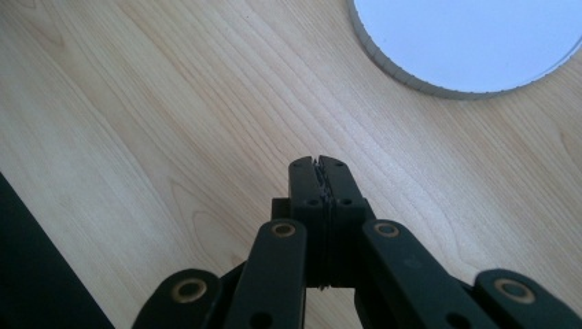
[INFO] the dark strip at pixel (41,267) / the spot at (240,202) distance: 15.9 cm
[INFO] depth separation the spot at (435,288) to the spot at (431,17): 15.3 cm
[INFO] the spot at (236,133) depth: 21.9 cm
[INFO] estimated depth of the spot at (55,300): 22.0 cm
[INFO] the dark strip at pixel (41,267) depth: 22.2 cm
[INFO] camera depth of the spot at (369,137): 21.3 cm
